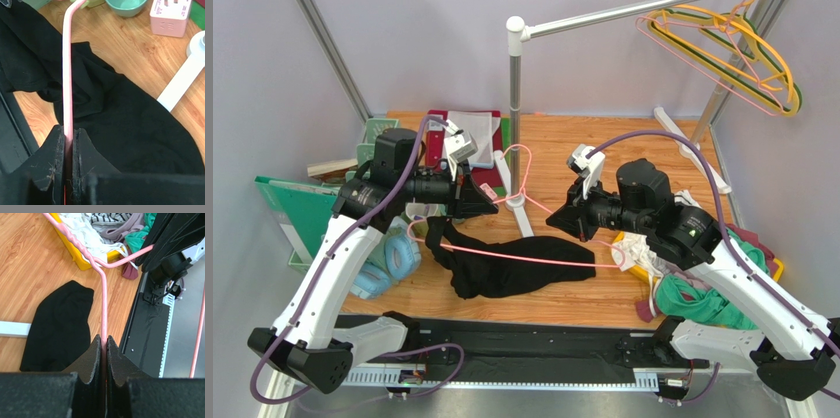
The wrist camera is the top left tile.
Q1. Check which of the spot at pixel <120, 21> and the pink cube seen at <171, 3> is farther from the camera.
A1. spot at pixel <120, 21>

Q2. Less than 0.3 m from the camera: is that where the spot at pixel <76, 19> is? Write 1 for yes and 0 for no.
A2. 0

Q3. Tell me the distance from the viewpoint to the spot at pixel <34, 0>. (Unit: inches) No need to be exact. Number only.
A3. 21

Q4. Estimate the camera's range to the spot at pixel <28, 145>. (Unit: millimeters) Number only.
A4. 486

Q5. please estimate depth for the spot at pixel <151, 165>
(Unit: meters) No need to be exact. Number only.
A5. 0.41

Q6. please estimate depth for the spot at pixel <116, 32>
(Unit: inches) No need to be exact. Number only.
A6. 20

